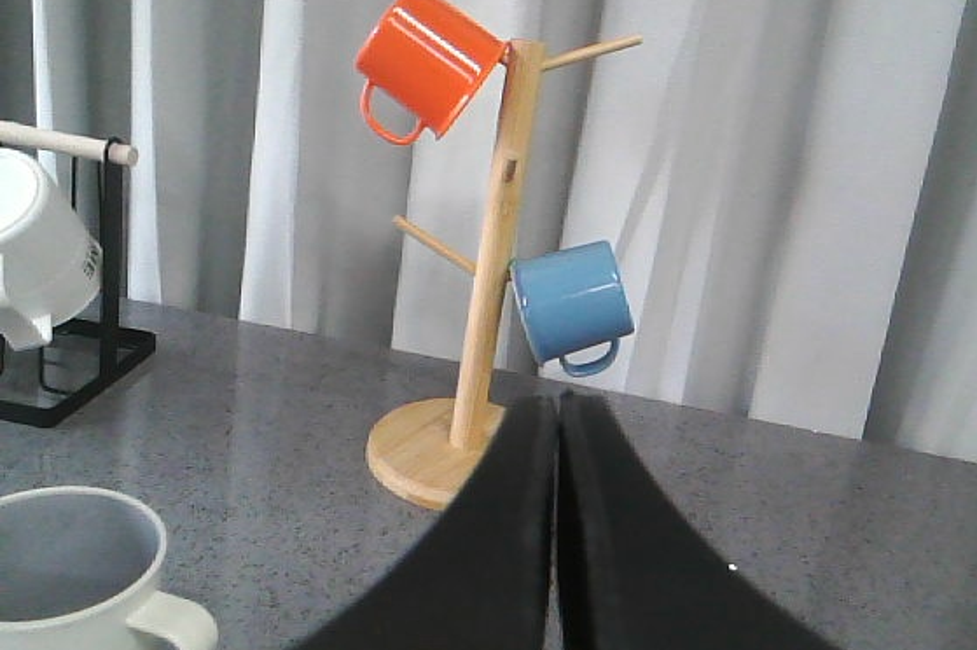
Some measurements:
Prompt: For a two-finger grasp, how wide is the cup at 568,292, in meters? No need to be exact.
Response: Around 0.07 m.

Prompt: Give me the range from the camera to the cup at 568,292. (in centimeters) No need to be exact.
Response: Around 55 cm.

